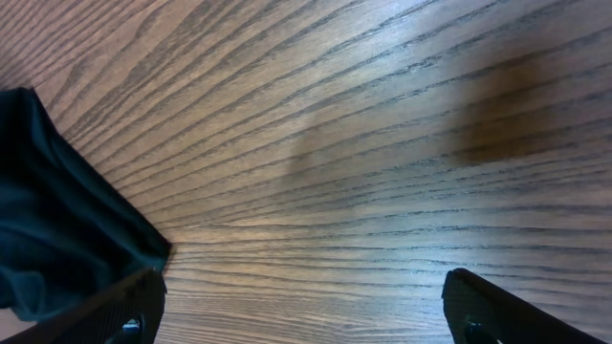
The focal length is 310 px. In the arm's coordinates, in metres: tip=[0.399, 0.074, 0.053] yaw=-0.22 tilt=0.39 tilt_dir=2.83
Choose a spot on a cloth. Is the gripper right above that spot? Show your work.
Cloth: at (79, 240)
Going straight down, the gripper lands at: (352, 198)
Error right in the image ≈ -0.181 m
Error up in the image ≈ -0.057 m
Image right, in the arm's axes = (cos(yaw), sin(yaw)) = (cos(-0.22), sin(-0.22)) = (0.976, -0.218)
Image up, in the arm's axes = (-sin(yaw), cos(yaw)) = (0.218, 0.976)
Move = error right * image right + error up * image up = -0.181 * (0.976, -0.218) + (-0.057) * (0.218, 0.976) = (-0.189, -0.016) m
New position = tip + move = (0.399, 0.074) + (-0.189, -0.016) = (0.210, 0.058) m
Distance to move = sqrt((-0.189)^2 + (-0.016)^2) = 0.190 m
Lined up (within 0.02 m)? 0.190 >= 0.02, so no
